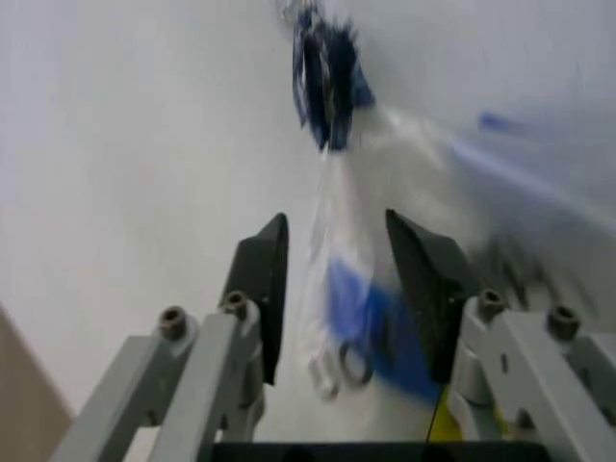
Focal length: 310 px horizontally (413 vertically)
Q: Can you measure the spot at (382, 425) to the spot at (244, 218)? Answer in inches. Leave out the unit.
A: 7.6
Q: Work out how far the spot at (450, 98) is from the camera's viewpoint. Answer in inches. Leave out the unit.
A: 8.5
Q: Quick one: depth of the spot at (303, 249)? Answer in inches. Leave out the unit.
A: 11.9
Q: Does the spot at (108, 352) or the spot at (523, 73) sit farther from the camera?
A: spot at (108, 352)
